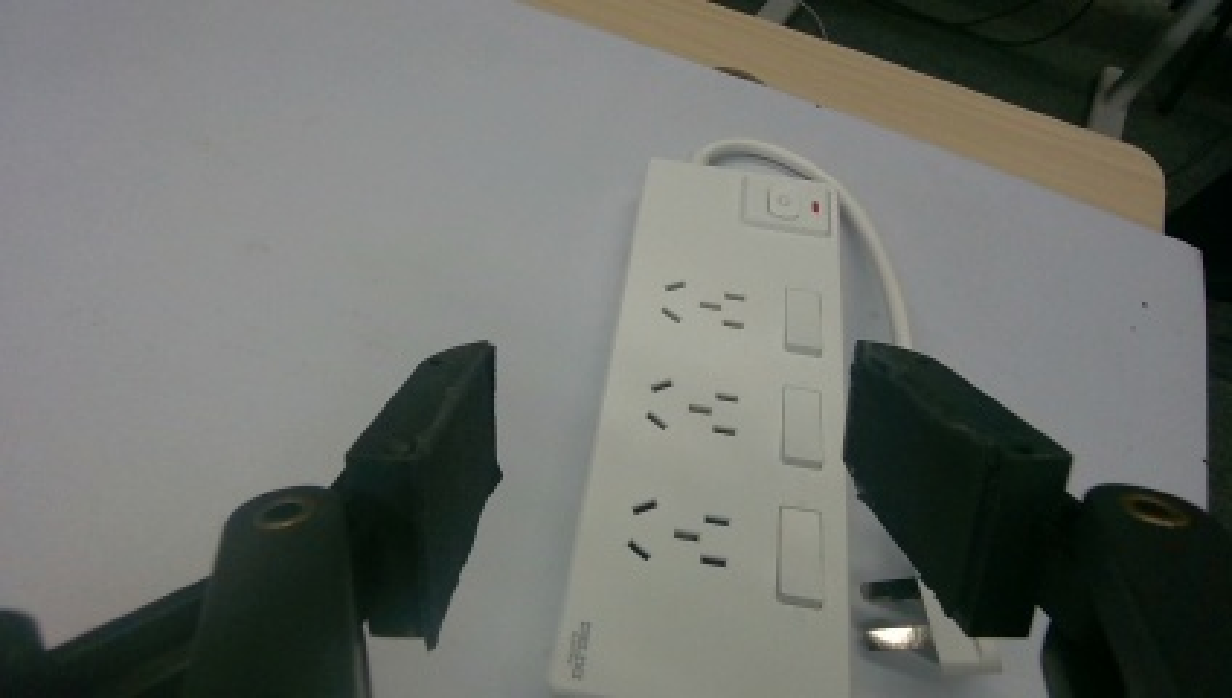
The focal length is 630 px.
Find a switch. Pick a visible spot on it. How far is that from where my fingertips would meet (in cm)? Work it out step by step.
Where the fingertips would meet: at (664, 385), depth: about 11.2 cm
Switch: at (803, 548), depth: about 19.4 cm
Forward = object depth - fingertip depth = 19.4 - 11.2 = 8.2 cm
Right of the fingertips: about 4.9 cm
Down from the fingertips: about 5.5 cm
Straight-line distance = sqrt(forward^2 + right^2 + down^2) = sqrt(8.2^2 + 4.9^2 + 5.5^2) = 11.0 cm
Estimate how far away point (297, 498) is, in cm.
6.7
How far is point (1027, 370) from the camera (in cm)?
26.2
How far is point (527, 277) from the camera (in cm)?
27.4
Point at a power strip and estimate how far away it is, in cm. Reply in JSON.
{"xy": [707, 603], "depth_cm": 18.6}
